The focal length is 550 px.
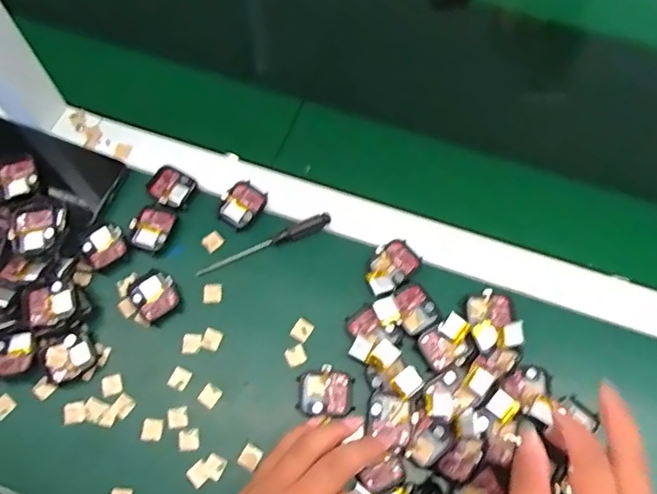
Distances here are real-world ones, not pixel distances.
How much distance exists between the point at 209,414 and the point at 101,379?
0.099 m

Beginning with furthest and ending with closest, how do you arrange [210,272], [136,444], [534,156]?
[534,156] > [210,272] > [136,444]

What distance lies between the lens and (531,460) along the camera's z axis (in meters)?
0.362

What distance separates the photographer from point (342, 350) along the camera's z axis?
47.4 centimetres

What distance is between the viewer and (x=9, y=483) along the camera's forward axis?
0.436m

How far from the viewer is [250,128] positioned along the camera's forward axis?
1.862ft

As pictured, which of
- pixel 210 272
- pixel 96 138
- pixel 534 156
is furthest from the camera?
pixel 534 156

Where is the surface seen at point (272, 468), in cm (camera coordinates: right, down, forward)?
(-4.0, 16.0, 39.6)

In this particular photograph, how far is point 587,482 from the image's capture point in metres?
0.342

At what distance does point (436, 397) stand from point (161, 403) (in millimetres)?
229

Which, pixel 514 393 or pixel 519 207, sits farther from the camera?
pixel 519 207

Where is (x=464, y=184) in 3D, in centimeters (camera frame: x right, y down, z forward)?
(14.3, -6.5, 57.6)

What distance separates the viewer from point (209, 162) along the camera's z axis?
55.2 centimetres

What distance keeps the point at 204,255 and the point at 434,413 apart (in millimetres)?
247

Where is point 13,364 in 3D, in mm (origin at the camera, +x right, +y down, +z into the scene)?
(-265, 99, 462)

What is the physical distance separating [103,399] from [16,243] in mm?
157

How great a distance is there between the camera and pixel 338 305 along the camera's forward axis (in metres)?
0.488

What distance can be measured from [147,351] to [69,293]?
8.3cm

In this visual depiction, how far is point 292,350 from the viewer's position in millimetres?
477

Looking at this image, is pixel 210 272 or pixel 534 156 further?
pixel 534 156

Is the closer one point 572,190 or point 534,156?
point 572,190

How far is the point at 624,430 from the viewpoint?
352mm

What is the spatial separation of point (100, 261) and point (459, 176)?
36.3 cm
